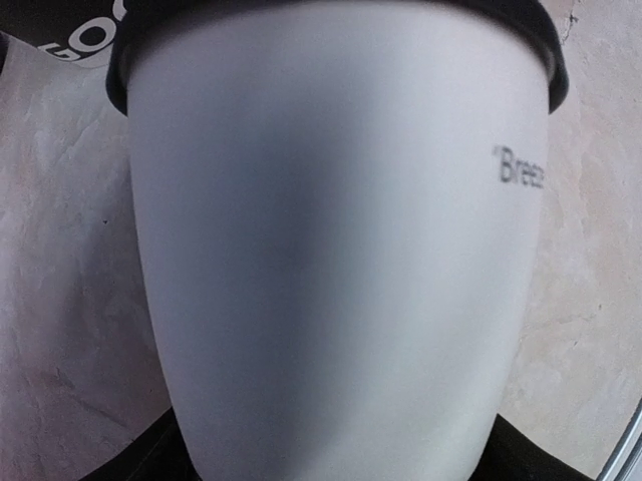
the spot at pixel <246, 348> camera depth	5 cm.
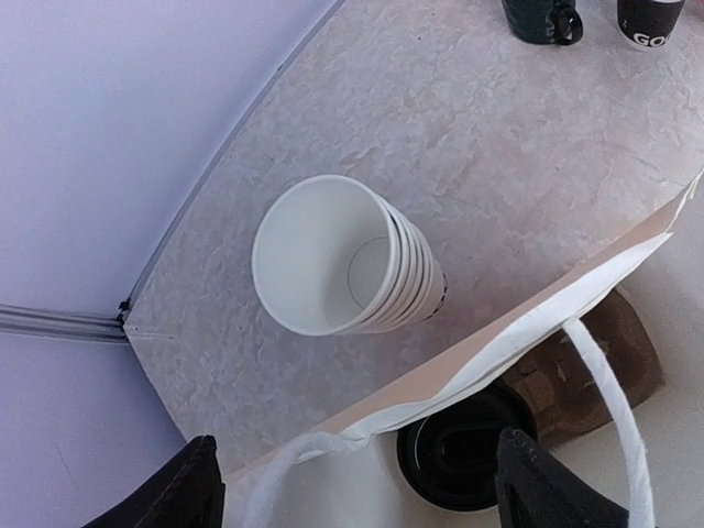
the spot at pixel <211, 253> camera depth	52 cm.
